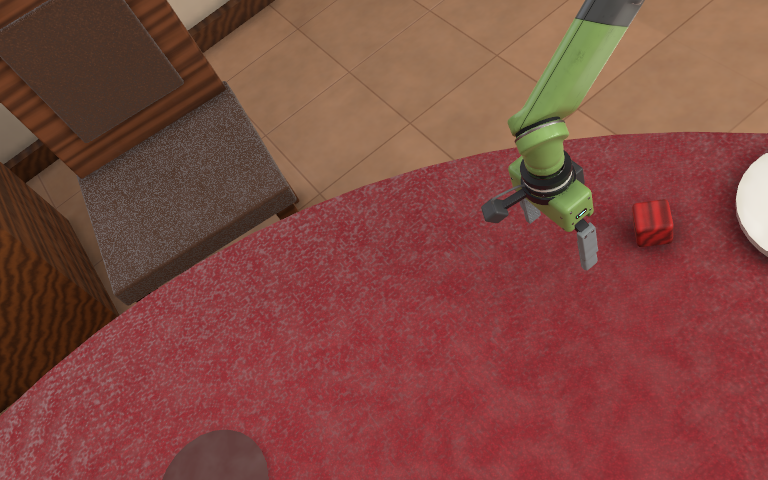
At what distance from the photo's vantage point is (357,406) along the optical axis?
1.08 meters

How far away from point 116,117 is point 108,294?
765 millimetres

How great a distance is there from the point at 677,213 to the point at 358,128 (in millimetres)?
1530

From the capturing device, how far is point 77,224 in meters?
2.66

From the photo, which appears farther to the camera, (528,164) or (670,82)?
(670,82)

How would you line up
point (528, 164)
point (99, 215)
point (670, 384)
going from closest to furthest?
point (528, 164)
point (670, 384)
point (99, 215)

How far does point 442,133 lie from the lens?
2.36 m

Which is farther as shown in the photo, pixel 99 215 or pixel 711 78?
pixel 711 78

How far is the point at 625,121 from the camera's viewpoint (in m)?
2.17

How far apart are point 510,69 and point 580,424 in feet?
5.47

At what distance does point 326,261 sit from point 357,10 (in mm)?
1835

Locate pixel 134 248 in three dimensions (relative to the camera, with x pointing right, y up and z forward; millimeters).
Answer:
(-601, -20, 1776)

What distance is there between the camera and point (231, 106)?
6.397 feet

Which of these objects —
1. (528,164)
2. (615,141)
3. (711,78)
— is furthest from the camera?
(711,78)

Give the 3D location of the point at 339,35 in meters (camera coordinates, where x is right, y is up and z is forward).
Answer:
(-0.168, 0.772, 2.780)

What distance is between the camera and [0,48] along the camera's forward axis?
64.51 inches

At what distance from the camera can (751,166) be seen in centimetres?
106.6

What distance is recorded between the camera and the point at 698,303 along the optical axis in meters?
1.01

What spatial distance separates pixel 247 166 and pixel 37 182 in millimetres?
1454

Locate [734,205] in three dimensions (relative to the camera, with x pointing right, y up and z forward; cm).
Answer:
(50.8, 5.0, 106.8)

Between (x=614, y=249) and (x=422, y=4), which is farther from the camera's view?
(x=422, y=4)

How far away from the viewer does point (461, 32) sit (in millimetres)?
2587

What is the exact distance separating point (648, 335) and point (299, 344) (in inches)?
20.51
